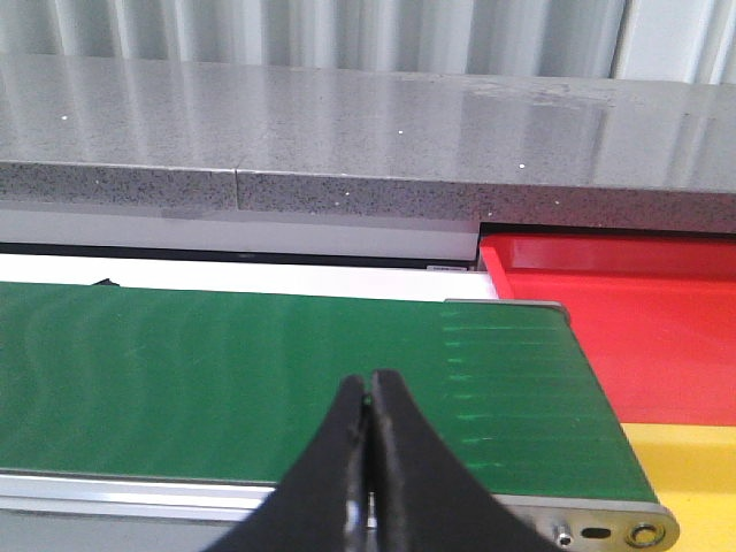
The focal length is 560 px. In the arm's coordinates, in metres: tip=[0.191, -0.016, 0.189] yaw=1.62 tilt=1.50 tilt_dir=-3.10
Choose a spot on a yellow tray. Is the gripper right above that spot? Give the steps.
Yellow tray: pixel (690, 472)
Going straight down, the gripper lands: below the picture
Offset right in the picture ~ 0.184 m
Offset up in the picture ~ 0.148 m
Picture right, in the arm's axes = (cos(yaw), sin(yaw)) = (cos(1.62), sin(1.62)) = (-0.049, 0.999)
Picture up, in the arm's axes = (-sin(yaw), cos(yaw)) = (-0.999, -0.049)
Move = offset right * picture right + offset up * picture up = 0.184 * (-0.049, 0.999) + 0.148 * (-0.999, -0.049) = (-0.157, 0.177) m
Target = tip + move = (0.191, -0.016) + (-0.157, 0.177) = (0.034, 0.161) m
Distance to move = sqrt((-0.157)**2 + 0.177**2) = 0.237 m
Lined up (within 0.02 m)? 0.237 >= 0.02, so no
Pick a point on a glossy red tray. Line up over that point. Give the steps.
Glossy red tray: pixel (621, 322)
Going straight down, the gripper lands: below the picture
Offset right in the picture ~ 0.215 m
Offset up in the picture ~ 0.317 m
Picture right, in the arm's axes = (cos(yaw), sin(yaw)) = (cos(1.62), sin(1.62)) = (-0.049, 0.999)
Picture up, in the arm's axes = (-sin(yaw), cos(yaw)) = (-0.999, -0.049)
Move = offset right * picture right + offset up * picture up = 0.215 * (-0.049, 0.999) + 0.317 * (-0.999, -0.049) = (-0.327, 0.199) m
Target = tip + move = (0.191, -0.016) + (-0.327, 0.199) = (-0.136, 0.183) m
Distance to move = sqrt((-0.327)**2 + 0.199**2) = 0.383 m
Lined up before moving (within 0.02 m)? 0.383 >= 0.02, so no
